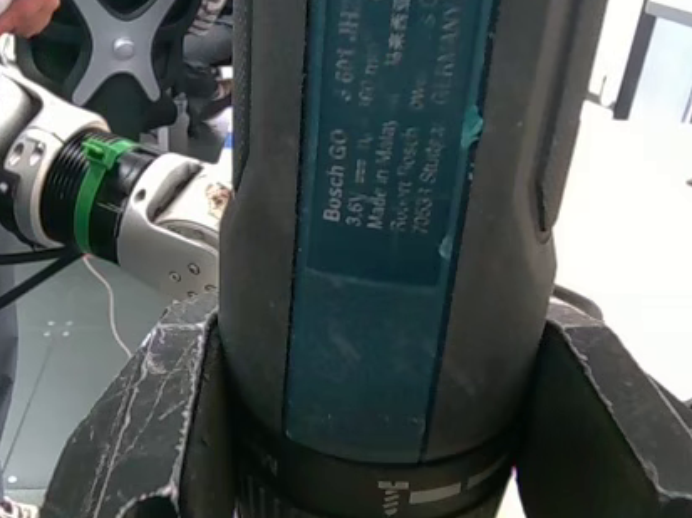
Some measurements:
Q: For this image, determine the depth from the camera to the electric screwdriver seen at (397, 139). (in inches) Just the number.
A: 2.3
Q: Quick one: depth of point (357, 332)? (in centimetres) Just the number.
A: 6.5
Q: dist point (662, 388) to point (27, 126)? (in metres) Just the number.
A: 0.292
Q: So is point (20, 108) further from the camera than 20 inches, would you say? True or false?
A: False
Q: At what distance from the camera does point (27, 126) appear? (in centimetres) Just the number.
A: 29.0
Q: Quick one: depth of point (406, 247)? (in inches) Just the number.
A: 2.4
